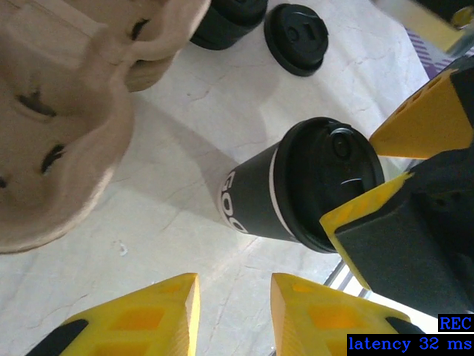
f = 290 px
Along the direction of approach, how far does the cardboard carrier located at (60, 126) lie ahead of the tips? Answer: 3.9 inches.
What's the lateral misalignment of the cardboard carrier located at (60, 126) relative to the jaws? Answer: 4.1 inches left.
